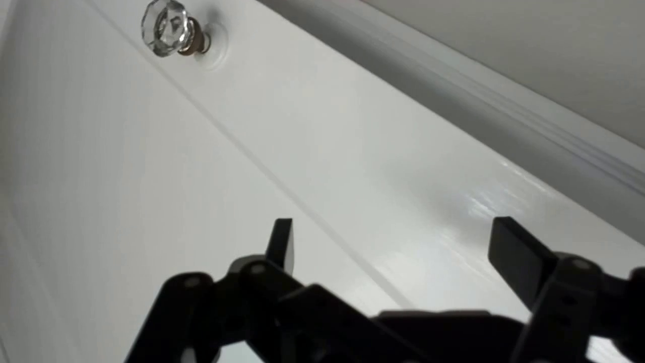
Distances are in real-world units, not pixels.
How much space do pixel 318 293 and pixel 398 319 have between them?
0.071 feet

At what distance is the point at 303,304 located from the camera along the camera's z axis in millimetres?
91

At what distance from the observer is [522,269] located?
5.31 inches

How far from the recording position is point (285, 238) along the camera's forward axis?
0.14m

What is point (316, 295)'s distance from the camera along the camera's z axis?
9.4 cm

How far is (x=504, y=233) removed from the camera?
0.15m

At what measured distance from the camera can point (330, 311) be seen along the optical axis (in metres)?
0.09

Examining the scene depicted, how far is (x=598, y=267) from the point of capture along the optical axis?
0.376ft

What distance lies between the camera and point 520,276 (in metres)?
0.14

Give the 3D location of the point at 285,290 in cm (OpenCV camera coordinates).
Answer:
(-1.1, 3.0, 10.3)

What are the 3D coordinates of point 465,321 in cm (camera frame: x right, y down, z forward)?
(3.6, 3.5, 9.4)

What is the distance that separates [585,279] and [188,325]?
111 mm

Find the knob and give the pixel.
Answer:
[166,27]
